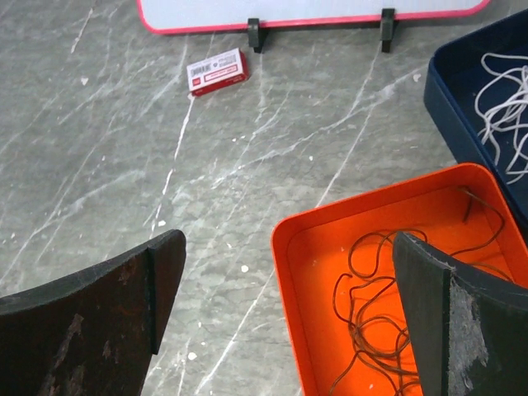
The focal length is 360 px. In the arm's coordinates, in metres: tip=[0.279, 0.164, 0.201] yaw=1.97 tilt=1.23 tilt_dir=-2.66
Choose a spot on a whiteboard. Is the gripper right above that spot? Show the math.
Whiteboard: at (170, 16)
Where the gripper would land: (343, 287)
Offset right in the image ~ -0.203 m
Offset up in the image ~ 0.333 m
Image right, in the arm's axes = (cos(yaw), sin(yaw)) = (cos(1.97), sin(1.97)) = (-0.389, 0.921)
Image up, in the arm's axes = (-sin(yaw), cos(yaw)) = (-0.921, -0.389)
Move = offset right * image right + offset up * image up = -0.203 * (-0.389, 0.921) + 0.333 * (-0.921, -0.389) = (-0.228, -0.317) m
New position = tip + move = (0.279, 0.164) + (-0.228, -0.317) = (0.051, -0.153) m
Distance to move = sqrt((-0.228)**2 + (-0.317)**2) = 0.390 m
Lined up (within 0.02 m)? 0.390 >= 0.02, so no
